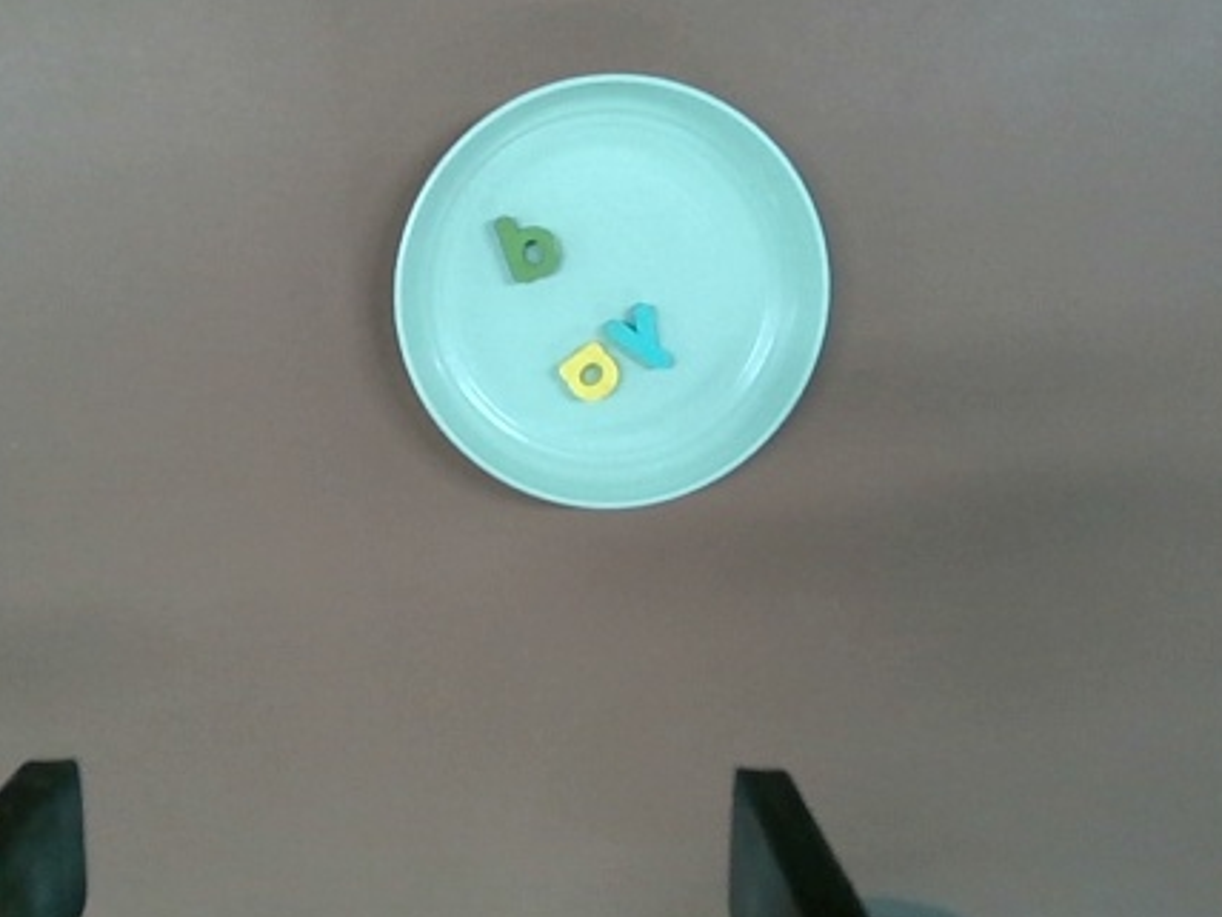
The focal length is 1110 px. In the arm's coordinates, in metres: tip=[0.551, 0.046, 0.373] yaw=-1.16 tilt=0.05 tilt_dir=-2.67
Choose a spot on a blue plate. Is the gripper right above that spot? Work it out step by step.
Blue plate: pixel (601, 198)
Going straight down, the gripper lands at: (456, 389)
Gap right in the picture ≈ 0.068 m
Gap up in the picture ≈ 0.088 m
Picture right, in the arm's axes = (cos(yaw), sin(yaw)) = (cos(-1.16), sin(-1.16)) = (0.399, -0.917)
Picture up, in the arm's axes = (-sin(yaw), cos(yaw)) = (0.917, 0.399)
Move = gap right × picture right + gap up × picture up = 0.068 × (0.399, -0.917) + 0.088 × (0.917, 0.399) = (0.108, -0.027) m
Goal = tip + move = (0.551, 0.046) + (0.108, -0.027) = (0.659, 0.019) m
Distance to move = √(0.108² + (-0.027)²) = 0.111 m
Lined up (within 0.02 m)? 0.111 ≥ 0.02, so no
